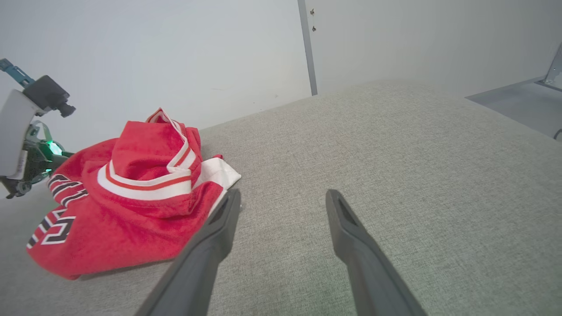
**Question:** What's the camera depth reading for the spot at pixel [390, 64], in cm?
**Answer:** 64.1 centimeters.

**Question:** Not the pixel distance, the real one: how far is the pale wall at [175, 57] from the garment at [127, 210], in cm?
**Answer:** 44.5 centimeters.

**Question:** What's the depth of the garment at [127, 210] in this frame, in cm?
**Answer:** 17.5 centimeters.

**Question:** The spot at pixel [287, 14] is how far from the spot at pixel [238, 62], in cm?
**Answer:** 15.9 centimeters.

